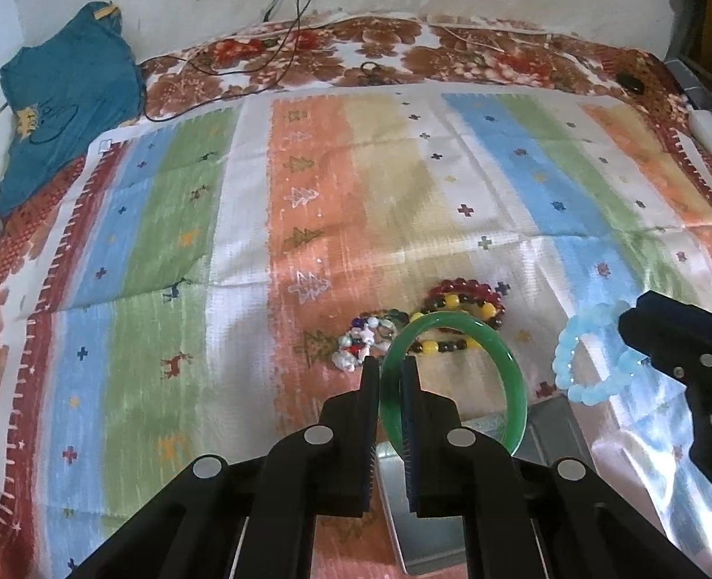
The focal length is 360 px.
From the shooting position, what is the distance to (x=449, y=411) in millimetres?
91

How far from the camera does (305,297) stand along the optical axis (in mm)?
343

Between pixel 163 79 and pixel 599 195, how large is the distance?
91.9 centimetres

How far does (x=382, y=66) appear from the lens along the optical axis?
2.129ft

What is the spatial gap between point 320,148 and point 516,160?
0.289 m

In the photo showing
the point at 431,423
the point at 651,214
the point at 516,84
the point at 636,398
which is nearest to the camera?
the point at 431,423

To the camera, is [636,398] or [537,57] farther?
[537,57]

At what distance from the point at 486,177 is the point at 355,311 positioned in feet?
0.868

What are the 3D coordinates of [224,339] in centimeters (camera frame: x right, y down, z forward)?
(-12.3, 4.7, 31.6)

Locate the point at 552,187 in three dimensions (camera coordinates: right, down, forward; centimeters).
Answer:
(27.6, -14.5, 43.4)

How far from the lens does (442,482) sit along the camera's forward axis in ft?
0.218

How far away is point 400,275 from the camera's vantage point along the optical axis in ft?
1.164

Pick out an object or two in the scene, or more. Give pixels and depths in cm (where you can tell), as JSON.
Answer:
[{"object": "floral bedspread", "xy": [382, 44], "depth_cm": 68.5}, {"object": "striped cloth", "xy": [323, 224], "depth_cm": 39.7}, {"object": "yellow-and-dark bead bracelet", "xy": [440, 346]}, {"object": "teal shirt", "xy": [68, 91]}, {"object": "green bangle", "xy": [515, 380]}]

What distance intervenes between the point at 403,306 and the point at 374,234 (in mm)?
95

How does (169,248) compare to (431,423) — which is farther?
(169,248)

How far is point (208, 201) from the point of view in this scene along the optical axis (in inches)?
16.70

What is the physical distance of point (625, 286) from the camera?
33.4 cm

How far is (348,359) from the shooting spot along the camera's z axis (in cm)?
30.3
